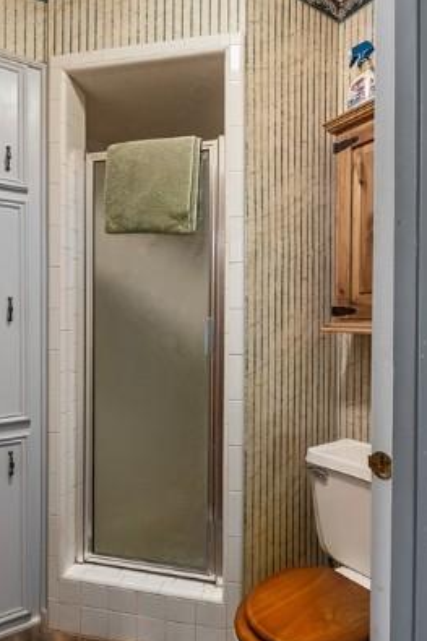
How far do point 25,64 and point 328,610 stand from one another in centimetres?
208

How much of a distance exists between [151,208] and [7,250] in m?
0.56

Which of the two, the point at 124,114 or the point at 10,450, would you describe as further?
the point at 124,114

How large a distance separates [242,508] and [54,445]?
2.49ft

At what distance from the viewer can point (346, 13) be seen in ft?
6.61

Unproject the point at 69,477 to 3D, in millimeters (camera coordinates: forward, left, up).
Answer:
(1970, 553, -610)

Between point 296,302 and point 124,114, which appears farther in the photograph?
point 124,114

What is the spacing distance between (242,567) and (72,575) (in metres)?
0.68

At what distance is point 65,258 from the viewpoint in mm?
1990

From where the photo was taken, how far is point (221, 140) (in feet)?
6.30

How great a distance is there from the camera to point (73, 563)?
78.4 inches

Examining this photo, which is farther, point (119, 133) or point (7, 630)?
point (119, 133)

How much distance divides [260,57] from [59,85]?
2.50 ft

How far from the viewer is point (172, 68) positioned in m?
1.93

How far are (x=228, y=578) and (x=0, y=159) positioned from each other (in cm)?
171

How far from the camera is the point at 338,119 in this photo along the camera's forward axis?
5.61ft

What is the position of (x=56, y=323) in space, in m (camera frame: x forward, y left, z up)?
(1.99, 0.60, -0.02)

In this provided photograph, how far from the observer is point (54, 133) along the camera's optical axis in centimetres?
199

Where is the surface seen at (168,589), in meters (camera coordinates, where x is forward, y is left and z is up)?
(1.84, 0.16, -0.98)

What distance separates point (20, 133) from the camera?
1948 millimetres

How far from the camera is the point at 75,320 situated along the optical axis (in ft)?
6.66
